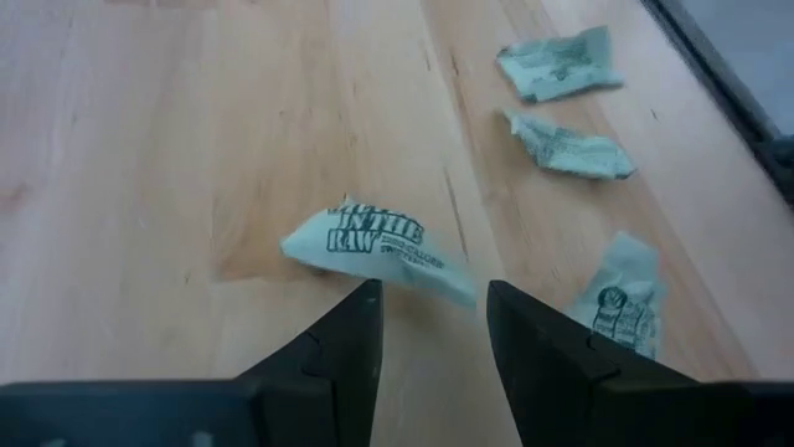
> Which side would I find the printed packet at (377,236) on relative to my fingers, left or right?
Left.
